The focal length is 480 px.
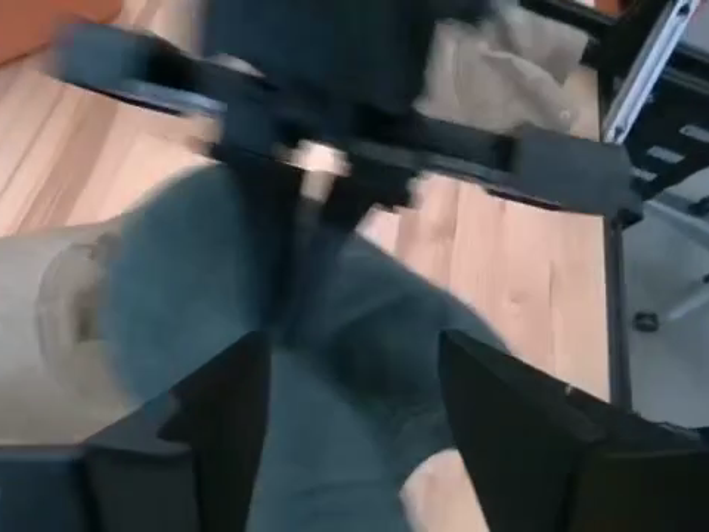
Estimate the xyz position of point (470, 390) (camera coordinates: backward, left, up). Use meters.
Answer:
(-0.091, -0.021, -0.023)

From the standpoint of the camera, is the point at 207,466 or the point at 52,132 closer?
the point at 207,466

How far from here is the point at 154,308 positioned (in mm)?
180

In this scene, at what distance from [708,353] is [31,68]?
1.707m

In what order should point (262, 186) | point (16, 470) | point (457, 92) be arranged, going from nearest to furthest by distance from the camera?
point (16, 470), point (262, 186), point (457, 92)

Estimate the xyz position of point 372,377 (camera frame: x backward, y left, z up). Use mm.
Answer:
(-187, -7, -43)

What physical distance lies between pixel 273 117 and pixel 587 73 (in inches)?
21.93

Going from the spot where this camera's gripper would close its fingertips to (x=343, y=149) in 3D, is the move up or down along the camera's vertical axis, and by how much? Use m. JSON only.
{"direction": "up", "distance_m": 0.057}

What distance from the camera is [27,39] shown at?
35.5 cm

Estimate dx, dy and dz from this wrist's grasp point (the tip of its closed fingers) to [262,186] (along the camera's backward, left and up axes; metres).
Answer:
(-0.045, 0.031, 0.046)

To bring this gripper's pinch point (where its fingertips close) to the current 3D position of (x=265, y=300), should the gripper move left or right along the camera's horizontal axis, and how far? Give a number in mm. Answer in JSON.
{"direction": "left", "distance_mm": 32}

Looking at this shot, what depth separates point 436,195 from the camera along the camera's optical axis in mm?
437

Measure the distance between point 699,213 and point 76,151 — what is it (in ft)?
5.670

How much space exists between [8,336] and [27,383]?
1.14 inches

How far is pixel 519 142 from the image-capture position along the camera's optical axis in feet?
0.460

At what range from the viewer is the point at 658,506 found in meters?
0.050

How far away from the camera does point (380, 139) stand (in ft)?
0.504

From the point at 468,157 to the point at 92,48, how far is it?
0.123 metres

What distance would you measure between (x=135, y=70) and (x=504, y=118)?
376 millimetres

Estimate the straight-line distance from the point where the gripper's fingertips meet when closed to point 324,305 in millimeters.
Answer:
75

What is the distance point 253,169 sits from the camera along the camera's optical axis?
151 mm

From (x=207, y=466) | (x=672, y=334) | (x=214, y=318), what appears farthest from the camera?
(x=672, y=334)

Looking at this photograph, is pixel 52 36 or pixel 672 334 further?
pixel 672 334

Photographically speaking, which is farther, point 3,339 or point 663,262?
point 663,262

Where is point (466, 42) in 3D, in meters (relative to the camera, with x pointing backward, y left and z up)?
(-0.453, -0.102, 0.207)

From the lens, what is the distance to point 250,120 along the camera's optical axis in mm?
150

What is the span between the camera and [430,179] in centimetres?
44.1
